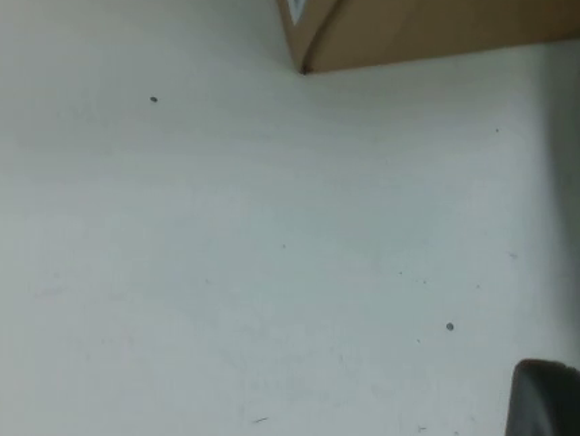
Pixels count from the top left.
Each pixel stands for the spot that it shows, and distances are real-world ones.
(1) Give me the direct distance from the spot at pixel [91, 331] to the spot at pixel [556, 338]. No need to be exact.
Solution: around 8 inches
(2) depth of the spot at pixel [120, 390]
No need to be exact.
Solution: around 13 inches
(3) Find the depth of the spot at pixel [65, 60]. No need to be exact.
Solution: around 14 inches
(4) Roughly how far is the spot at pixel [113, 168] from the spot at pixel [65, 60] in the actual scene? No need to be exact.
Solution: around 2 inches
